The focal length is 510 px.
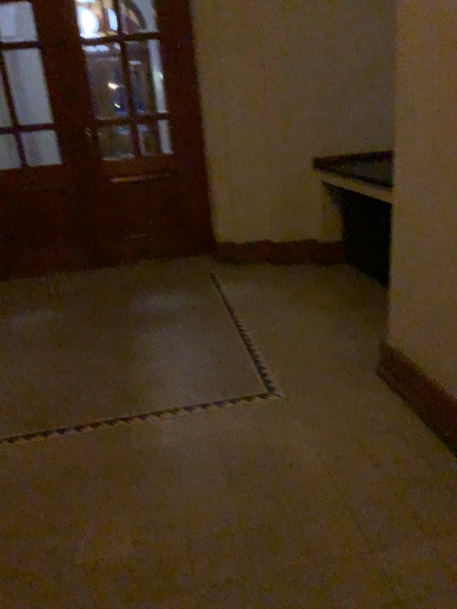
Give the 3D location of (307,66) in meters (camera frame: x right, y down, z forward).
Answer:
(0.68, -1.98, 4.33)

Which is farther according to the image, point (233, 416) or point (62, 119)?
point (62, 119)

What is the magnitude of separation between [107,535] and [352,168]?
3.53m

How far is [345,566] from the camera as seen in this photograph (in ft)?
5.46

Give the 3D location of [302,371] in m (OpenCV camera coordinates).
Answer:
(0.43, 0.42, 2.91)

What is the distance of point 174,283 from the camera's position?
464 centimetres

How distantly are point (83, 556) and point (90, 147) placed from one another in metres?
4.01

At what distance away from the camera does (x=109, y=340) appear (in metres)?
3.56

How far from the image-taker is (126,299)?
4332 mm

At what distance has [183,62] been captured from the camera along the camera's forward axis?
4.89 m

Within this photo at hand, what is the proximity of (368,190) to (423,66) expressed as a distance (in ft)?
6.36

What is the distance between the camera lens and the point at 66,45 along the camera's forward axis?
460cm

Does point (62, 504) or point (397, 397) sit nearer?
point (62, 504)

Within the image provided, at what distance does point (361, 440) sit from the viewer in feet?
7.45

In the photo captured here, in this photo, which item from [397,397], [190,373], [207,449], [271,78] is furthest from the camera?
[271,78]

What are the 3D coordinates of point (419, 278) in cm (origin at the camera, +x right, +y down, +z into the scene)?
(87, -9, 232)

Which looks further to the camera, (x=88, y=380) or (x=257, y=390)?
(x=88, y=380)

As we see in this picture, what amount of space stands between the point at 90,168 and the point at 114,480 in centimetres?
359

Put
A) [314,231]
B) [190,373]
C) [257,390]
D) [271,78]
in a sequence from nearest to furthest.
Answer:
[257,390]
[190,373]
[271,78]
[314,231]

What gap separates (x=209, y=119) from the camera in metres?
4.72

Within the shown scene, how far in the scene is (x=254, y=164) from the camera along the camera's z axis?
472 cm

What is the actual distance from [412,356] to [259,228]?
269 cm

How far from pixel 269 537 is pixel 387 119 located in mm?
3855
